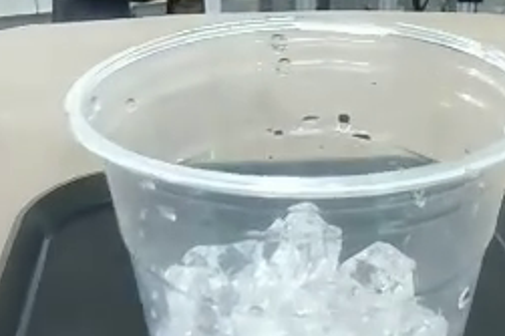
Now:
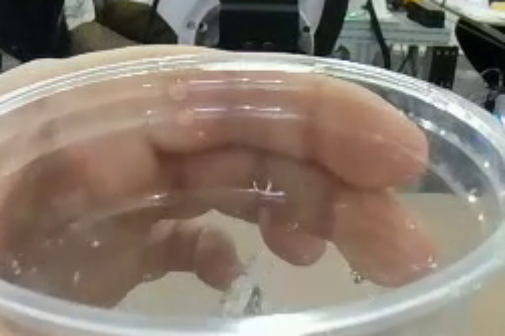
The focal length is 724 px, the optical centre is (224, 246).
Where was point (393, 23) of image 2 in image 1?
out of view
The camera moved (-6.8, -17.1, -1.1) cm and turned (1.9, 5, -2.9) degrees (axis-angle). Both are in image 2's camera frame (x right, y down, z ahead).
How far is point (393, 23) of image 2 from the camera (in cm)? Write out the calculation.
Match in image 1: out of view, so can't triangulate
Depth ≈ 221.5 cm
